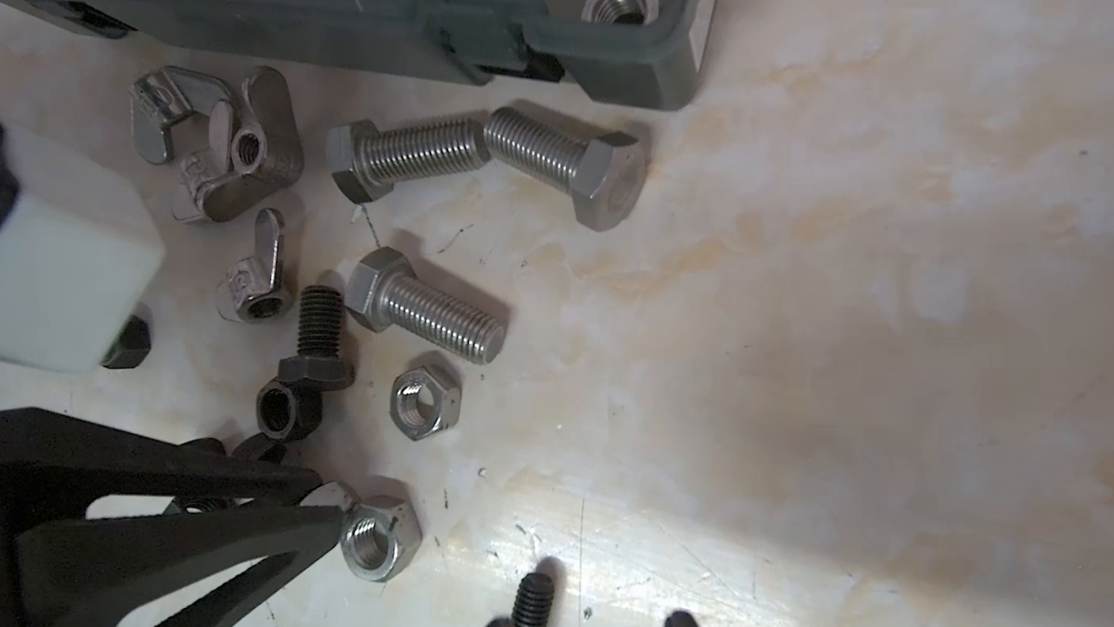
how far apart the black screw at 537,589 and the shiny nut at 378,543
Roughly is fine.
The 3D distance between the black screw at 537,589 and the shiny nut at 378,543 comes to 64 mm.
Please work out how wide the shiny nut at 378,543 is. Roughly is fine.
The true width of the shiny nut at 378,543 is 25 mm.
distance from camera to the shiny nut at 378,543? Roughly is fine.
The shiny nut at 378,543 is at a depth of 191 mm.
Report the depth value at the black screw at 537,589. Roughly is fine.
In camera coordinates, the black screw at 537,589 has a depth of 169 mm.
